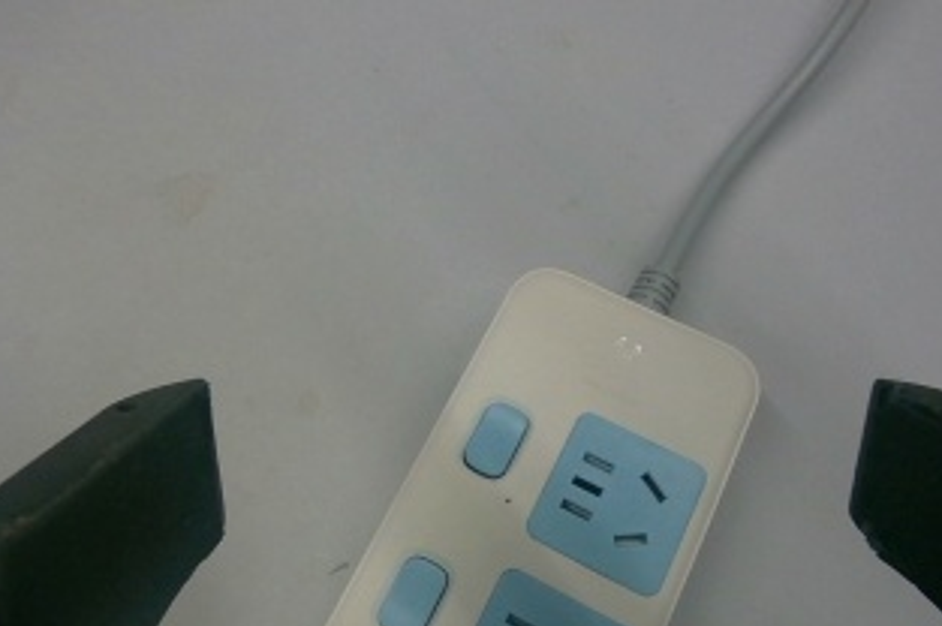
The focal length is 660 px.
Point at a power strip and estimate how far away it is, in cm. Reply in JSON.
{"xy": [564, 528], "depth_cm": 15.4}
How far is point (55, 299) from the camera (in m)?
0.211
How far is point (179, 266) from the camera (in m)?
0.212
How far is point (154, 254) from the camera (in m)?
0.214
